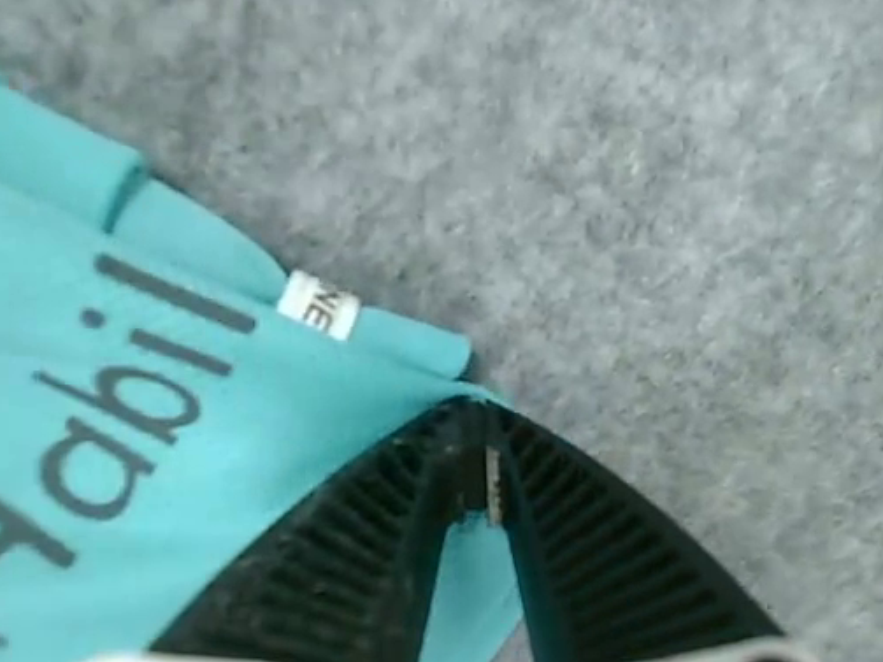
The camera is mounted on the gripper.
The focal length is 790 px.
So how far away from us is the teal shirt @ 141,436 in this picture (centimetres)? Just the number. 11.9
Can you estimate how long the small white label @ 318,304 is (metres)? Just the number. 0.011
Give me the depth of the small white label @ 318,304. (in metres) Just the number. 0.121
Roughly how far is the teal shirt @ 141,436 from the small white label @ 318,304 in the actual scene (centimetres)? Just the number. 3.2
